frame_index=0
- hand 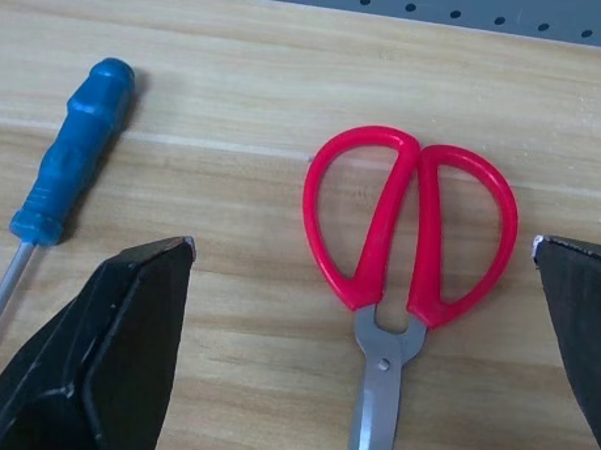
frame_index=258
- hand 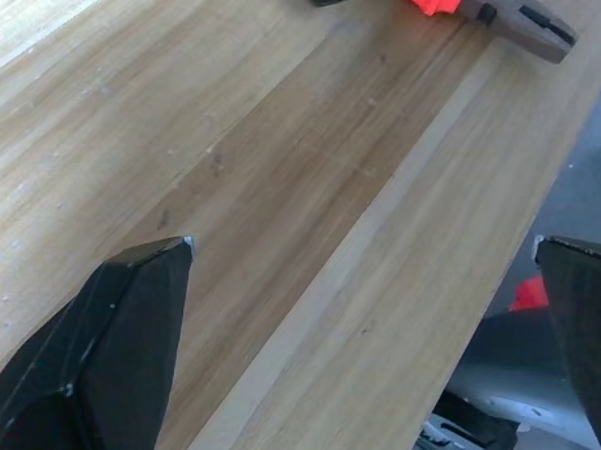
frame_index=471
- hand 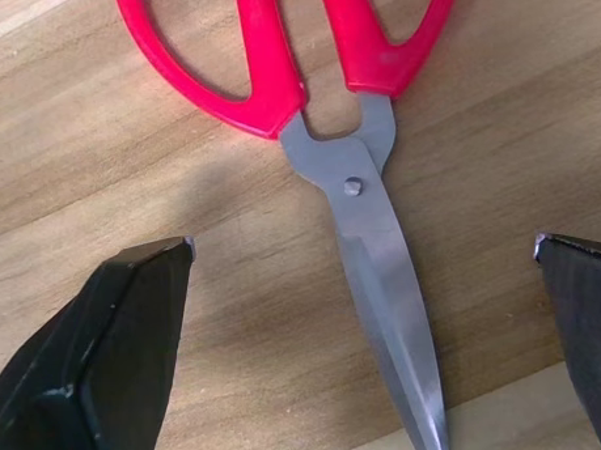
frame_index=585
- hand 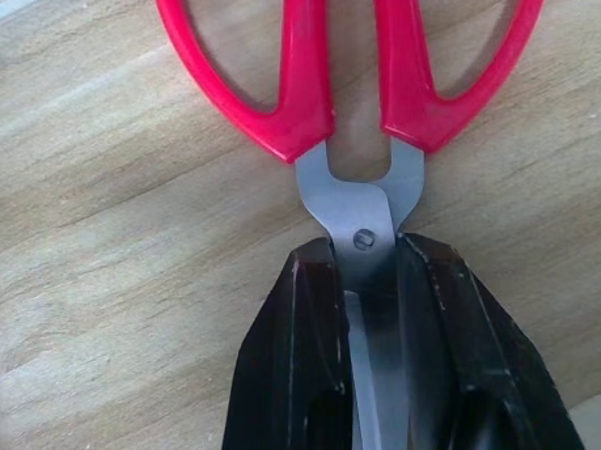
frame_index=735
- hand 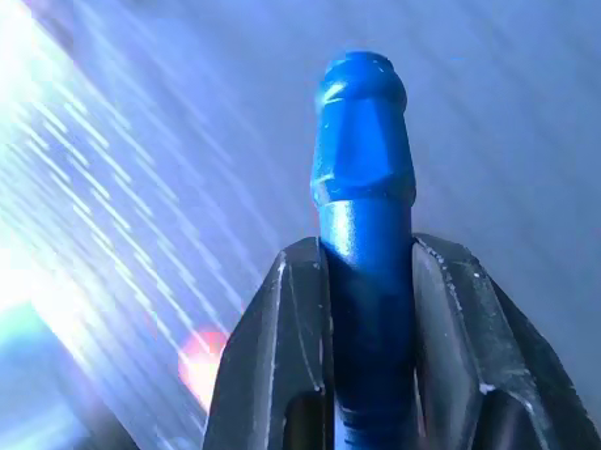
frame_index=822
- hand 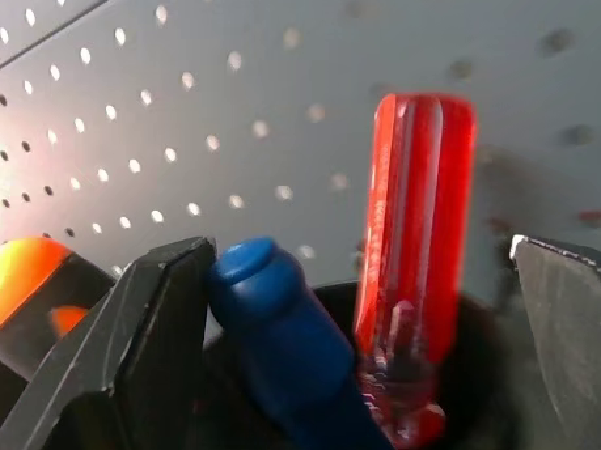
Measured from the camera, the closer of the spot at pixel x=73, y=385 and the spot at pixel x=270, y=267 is the spot at pixel x=73, y=385.
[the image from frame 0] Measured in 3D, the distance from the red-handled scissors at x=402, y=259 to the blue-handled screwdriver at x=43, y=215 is 0.133 metres.
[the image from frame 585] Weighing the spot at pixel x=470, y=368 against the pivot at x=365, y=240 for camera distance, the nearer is the spot at pixel x=470, y=368.
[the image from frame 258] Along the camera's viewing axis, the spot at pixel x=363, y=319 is 0.175 metres out.
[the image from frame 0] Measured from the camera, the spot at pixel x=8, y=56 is 0.242 metres away.
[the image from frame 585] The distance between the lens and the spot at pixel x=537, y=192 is 0.104 metres.
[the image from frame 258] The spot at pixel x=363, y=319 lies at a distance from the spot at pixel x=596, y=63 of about 0.174 metres.
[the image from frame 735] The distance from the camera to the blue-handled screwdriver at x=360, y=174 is 0.093 metres.
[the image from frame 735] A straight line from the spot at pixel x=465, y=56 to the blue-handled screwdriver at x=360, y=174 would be 0.174 metres long.
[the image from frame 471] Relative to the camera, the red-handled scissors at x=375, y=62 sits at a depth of 0.115 metres.
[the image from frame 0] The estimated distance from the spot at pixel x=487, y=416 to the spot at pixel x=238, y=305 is 0.095 metres.
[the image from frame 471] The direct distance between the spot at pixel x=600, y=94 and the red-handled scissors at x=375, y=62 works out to 0.049 metres.
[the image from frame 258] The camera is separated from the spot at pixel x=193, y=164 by 0.182 metres.
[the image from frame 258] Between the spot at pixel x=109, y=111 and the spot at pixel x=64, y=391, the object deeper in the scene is the spot at pixel x=109, y=111.
